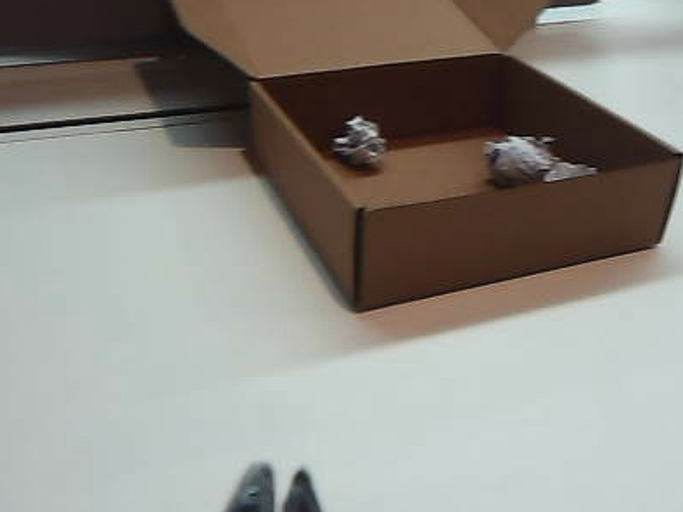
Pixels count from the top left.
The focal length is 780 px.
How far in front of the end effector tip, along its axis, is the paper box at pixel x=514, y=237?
Approximately 29.7 centimeters.

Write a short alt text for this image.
Crumpled paper in an open cardboard box on a white surface.

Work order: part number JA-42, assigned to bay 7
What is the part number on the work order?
The part number is JA-42.

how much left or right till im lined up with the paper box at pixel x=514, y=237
9.2 centimeters to the right.

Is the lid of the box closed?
No, the lid is open.

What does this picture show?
An open brown cardboard box with crumpled pieces of white paper inside sits on a white surface, with the dark tips of a gripper at the bottom edge.

